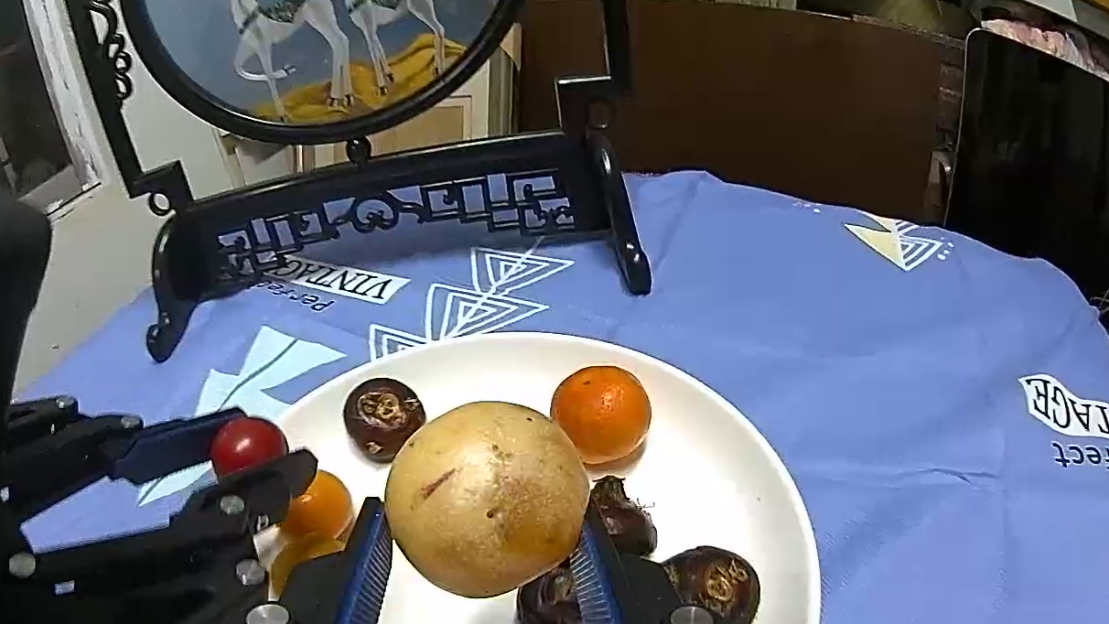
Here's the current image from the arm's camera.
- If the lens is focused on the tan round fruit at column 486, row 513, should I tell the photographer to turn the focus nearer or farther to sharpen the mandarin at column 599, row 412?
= farther
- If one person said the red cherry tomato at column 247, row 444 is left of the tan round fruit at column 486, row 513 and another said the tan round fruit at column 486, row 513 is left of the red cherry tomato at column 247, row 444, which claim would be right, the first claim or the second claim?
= the first claim
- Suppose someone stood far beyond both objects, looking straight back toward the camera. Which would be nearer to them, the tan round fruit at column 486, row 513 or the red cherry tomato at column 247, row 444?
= the red cherry tomato
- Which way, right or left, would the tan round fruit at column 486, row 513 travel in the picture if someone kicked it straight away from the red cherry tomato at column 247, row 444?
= right
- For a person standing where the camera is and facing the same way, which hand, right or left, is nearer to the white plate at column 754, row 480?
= right
